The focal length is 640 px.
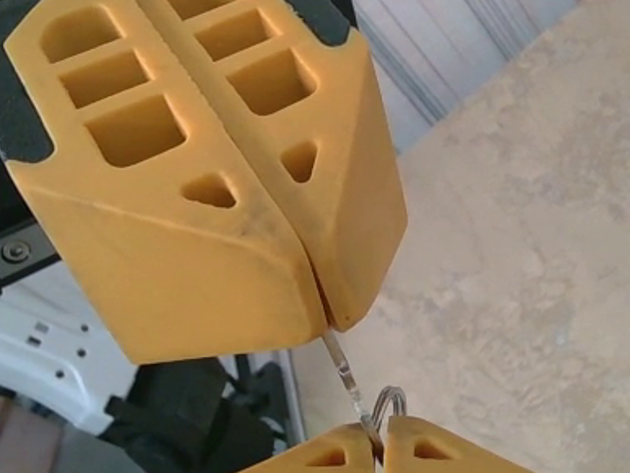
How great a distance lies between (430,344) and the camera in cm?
49.4

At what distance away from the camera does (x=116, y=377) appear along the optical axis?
17.37 inches

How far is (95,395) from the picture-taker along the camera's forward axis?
43.0 cm

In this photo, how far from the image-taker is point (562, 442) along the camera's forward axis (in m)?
0.37

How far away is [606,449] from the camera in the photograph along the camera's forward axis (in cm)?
34.7

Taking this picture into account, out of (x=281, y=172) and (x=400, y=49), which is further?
(x=400, y=49)

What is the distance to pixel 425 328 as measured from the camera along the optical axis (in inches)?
20.07

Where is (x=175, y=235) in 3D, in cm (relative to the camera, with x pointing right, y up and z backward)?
(-1.6, 0.0, -7.5)

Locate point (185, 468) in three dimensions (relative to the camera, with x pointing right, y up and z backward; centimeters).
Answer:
(-9.1, -16.4, -46.8)

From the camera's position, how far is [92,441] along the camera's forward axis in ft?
2.59

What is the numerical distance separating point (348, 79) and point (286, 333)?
3.5 centimetres

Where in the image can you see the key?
(337, 358)

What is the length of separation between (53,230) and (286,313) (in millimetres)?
31

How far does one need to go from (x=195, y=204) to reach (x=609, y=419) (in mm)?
353

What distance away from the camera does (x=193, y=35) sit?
9.3 cm

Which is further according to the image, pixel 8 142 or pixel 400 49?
pixel 400 49

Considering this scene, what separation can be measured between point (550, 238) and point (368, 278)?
42.3 centimetres
